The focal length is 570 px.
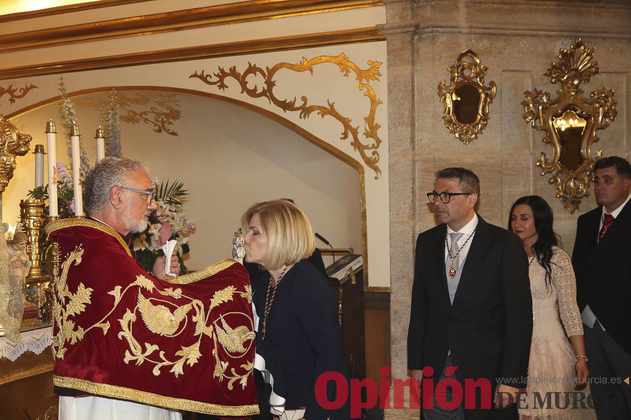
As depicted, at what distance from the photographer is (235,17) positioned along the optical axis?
5.04 meters

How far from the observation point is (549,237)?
3.68 meters

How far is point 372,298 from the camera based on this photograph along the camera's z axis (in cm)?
475

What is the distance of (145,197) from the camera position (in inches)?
89.4

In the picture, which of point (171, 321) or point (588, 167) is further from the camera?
point (588, 167)

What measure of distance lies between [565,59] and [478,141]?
951 mm

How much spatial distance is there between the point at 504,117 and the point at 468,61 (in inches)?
21.5

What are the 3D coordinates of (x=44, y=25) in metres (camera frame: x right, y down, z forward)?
(-2.72, -1.85, 5.71)

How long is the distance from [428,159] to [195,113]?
266 centimetres

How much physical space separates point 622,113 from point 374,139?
79.6 inches

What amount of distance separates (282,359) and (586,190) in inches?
131

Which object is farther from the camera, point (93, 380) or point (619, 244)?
point (619, 244)

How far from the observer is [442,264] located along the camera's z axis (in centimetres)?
321

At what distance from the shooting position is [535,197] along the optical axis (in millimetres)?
3861

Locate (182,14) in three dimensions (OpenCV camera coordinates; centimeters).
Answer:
(-120, -177, 516)

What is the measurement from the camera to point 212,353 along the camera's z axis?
2107mm

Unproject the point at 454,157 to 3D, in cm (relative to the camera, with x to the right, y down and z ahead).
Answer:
(112, -43, 459)

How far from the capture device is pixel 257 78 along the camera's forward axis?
5062 mm

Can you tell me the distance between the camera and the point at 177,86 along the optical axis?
17.3ft

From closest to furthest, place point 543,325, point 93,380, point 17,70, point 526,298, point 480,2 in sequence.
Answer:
point 93,380
point 526,298
point 543,325
point 480,2
point 17,70

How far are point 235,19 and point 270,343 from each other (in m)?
3.53

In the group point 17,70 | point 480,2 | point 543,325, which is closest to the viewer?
point 543,325

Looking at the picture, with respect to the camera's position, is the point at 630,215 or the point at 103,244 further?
the point at 630,215
